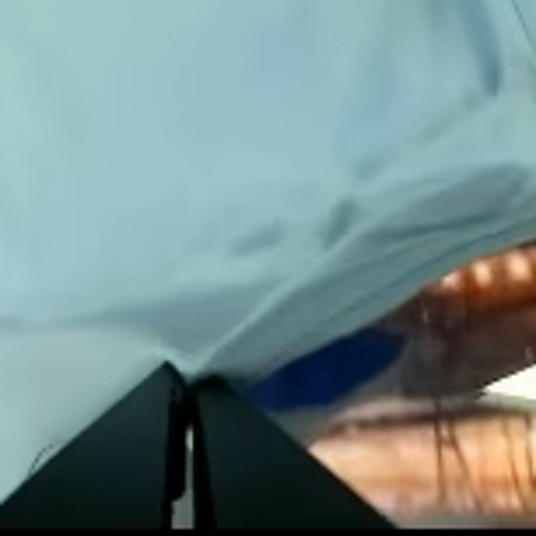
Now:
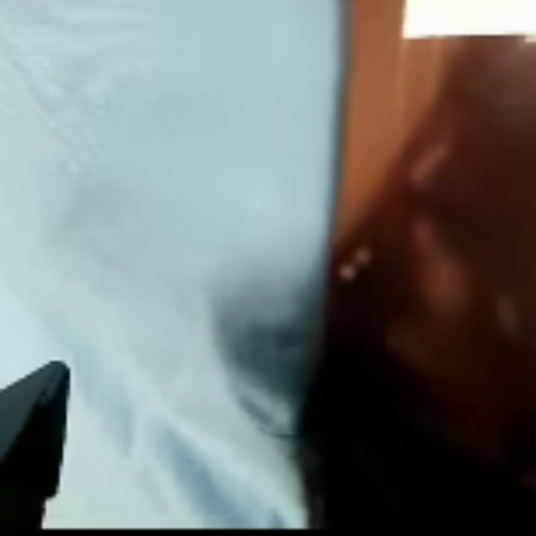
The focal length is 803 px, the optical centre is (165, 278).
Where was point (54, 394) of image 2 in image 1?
on the gripper
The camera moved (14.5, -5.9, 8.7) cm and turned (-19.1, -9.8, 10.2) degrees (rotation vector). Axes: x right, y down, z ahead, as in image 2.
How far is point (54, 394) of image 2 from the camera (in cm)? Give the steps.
In image 1: it moves with the camera, so can't triangulate
Depth: about 17.9 cm
